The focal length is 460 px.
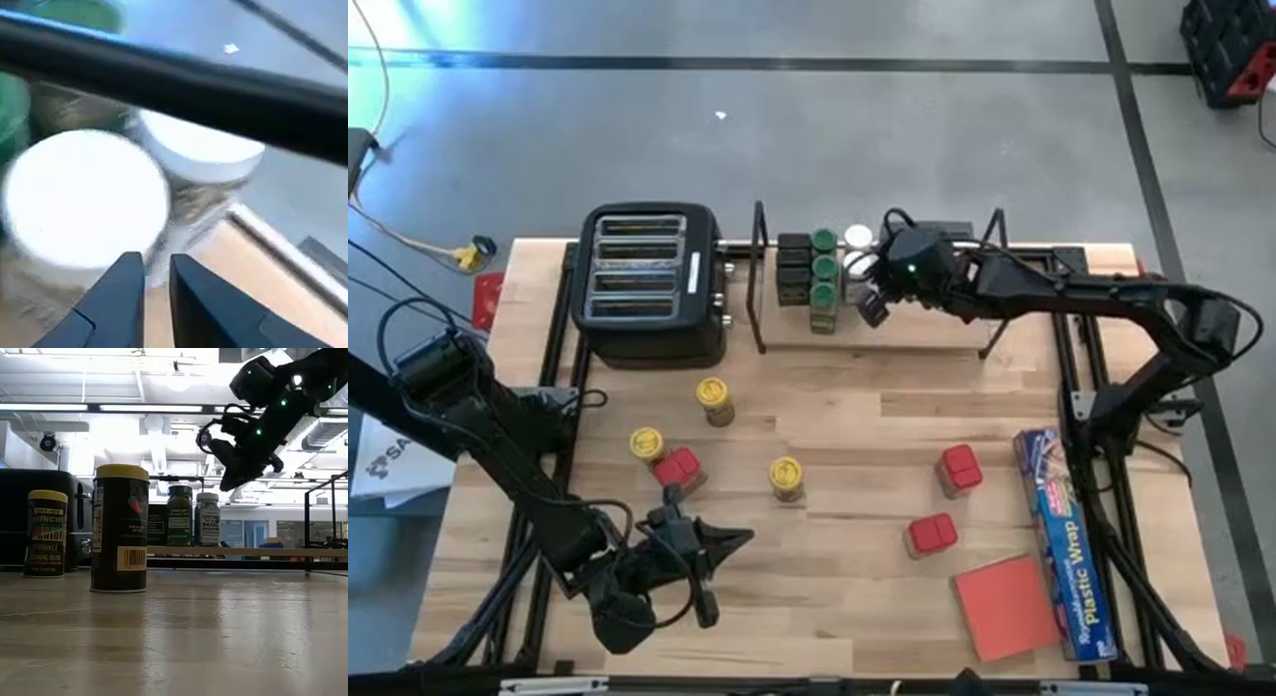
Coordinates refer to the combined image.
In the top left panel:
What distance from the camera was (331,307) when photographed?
253 millimetres

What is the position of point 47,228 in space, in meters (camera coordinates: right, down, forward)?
(-0.034, 0.015, 0.117)

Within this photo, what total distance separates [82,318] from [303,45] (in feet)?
6.57

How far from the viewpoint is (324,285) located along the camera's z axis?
0.871ft

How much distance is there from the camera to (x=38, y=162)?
12.6 cm

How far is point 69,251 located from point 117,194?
21mm

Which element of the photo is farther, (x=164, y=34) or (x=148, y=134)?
(x=164, y=34)

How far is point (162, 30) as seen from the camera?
5.883ft

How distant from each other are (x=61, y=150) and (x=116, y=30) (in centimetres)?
5.9

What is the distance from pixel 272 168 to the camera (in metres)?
1.46

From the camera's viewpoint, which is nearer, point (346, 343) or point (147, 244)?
point (147, 244)

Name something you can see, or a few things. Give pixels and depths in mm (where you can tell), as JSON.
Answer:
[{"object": "white-lidded jar", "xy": [82, 206], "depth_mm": 122}, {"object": "shelf rod", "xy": [290, 108]}]

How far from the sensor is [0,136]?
13.0 centimetres

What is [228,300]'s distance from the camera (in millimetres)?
79

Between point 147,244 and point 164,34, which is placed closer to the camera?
point 147,244

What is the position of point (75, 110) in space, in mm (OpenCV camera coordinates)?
(-37, -24, 169)

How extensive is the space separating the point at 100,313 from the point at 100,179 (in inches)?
2.41

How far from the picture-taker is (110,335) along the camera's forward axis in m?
0.06
